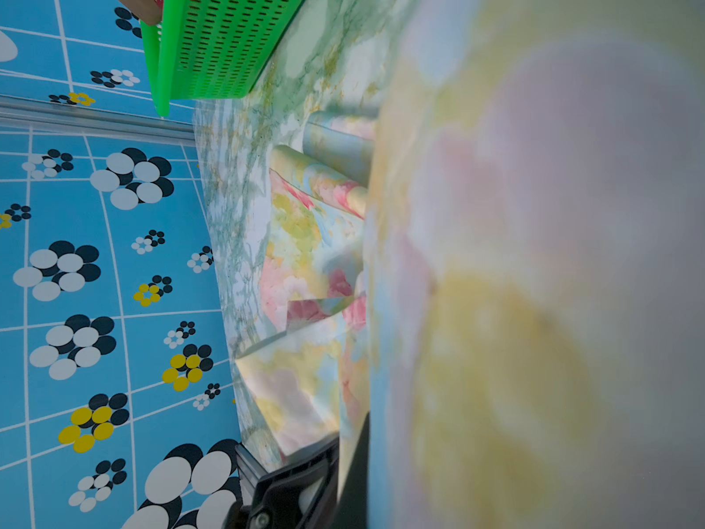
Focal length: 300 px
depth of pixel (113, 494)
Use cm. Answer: I'd say 61.3 centimeters.
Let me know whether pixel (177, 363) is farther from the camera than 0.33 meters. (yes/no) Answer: yes
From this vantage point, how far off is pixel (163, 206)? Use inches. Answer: Roughly 29.5 inches from the viewpoint.
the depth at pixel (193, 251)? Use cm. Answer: That's 76.4 centimeters.
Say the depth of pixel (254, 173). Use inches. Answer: Depth: 15.6 inches.
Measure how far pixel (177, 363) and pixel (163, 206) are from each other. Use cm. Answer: approx 34.5 centimeters
